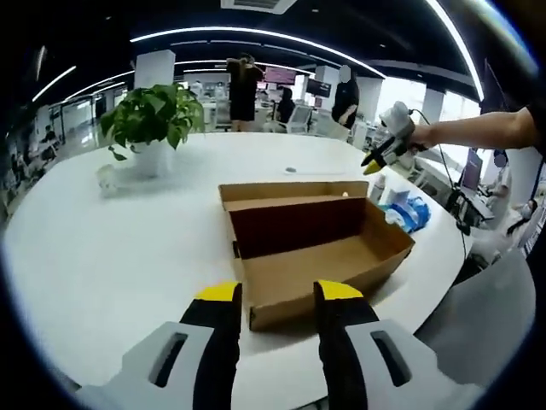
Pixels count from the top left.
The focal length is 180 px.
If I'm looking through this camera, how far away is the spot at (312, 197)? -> 18.6 in from the camera.
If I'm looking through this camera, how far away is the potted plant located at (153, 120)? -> 13.7 in from the camera.
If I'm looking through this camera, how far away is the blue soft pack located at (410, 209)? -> 17.6 in from the camera.
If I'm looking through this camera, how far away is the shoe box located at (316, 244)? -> 13.7 in from the camera.
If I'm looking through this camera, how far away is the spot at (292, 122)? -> 103.2 in from the camera.
